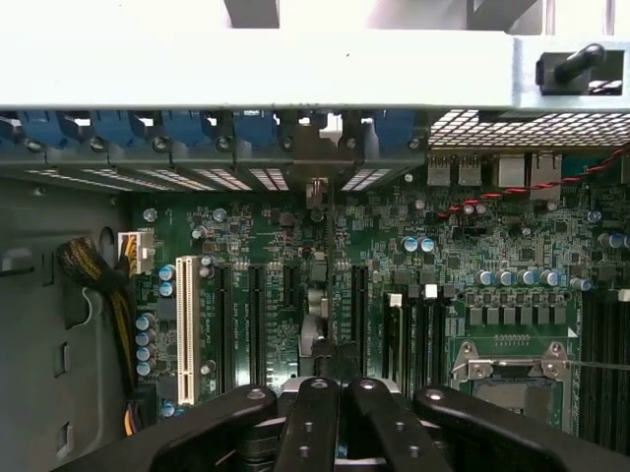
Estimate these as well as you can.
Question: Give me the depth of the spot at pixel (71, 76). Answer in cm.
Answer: The spot at pixel (71, 76) sits about 8.2cm away.

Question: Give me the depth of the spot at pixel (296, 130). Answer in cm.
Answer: 12.3cm.

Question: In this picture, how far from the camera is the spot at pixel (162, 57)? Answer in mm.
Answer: Its depth is about 82mm.

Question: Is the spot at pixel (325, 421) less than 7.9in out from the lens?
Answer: Yes

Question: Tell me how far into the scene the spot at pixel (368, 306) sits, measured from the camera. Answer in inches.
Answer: Roughly 9.2in from the viewpoint.

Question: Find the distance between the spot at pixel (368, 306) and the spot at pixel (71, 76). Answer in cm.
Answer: My estimate is 19.0cm.

